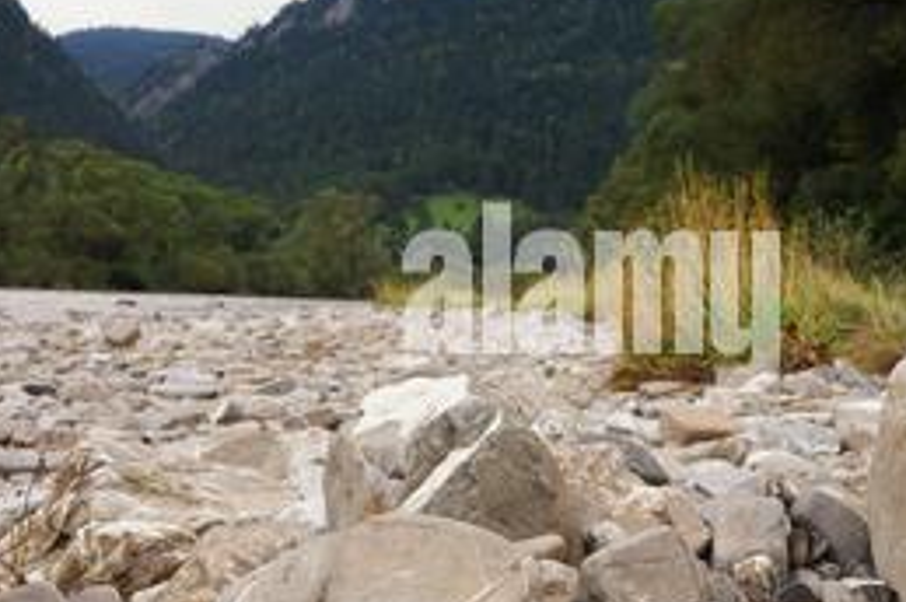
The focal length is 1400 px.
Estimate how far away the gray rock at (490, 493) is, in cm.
272.7
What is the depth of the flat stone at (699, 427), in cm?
430.5
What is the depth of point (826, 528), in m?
2.871
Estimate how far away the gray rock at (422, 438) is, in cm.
294.1
